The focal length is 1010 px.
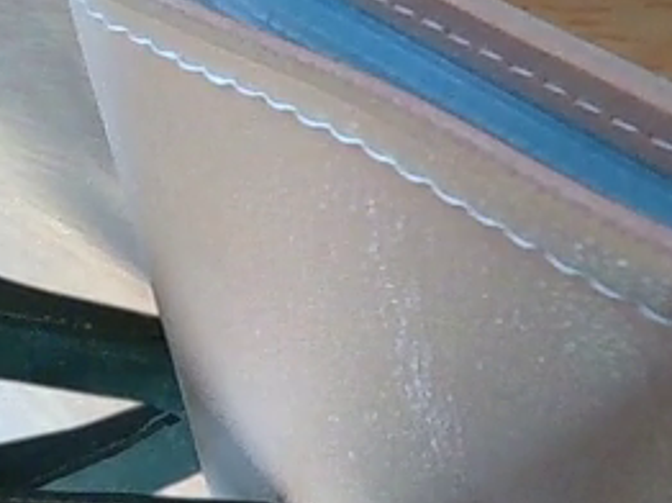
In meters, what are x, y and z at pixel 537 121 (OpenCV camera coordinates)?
(0.013, -0.009, 0.068)

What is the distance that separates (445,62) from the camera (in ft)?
0.244

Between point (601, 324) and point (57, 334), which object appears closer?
point (601, 324)

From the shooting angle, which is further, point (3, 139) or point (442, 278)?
point (3, 139)

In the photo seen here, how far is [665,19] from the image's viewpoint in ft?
0.207

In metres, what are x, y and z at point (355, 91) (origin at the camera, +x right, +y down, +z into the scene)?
(0.001, -0.010, 0.066)

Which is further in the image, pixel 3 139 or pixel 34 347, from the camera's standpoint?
pixel 3 139

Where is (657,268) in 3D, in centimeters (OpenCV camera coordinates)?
(1.7, 0.1, 5.4)

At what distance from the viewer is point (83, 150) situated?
166 millimetres

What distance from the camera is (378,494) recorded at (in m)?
0.092

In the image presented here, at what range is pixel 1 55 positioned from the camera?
0.175 meters

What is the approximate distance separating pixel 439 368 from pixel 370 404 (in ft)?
0.042

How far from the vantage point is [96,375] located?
5.45 inches

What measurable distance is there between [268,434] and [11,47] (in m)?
0.093

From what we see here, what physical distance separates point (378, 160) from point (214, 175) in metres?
0.021

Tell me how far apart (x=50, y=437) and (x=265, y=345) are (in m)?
0.077

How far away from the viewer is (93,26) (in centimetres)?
8.4

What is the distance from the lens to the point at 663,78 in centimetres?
6.5

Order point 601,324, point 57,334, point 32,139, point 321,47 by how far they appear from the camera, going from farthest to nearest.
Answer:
1. point 32,139
2. point 57,334
3. point 321,47
4. point 601,324

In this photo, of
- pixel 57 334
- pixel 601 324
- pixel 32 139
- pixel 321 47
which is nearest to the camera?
pixel 601 324

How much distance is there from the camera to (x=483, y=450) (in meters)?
0.074

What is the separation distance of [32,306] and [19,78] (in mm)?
54

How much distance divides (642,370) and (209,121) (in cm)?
3.8
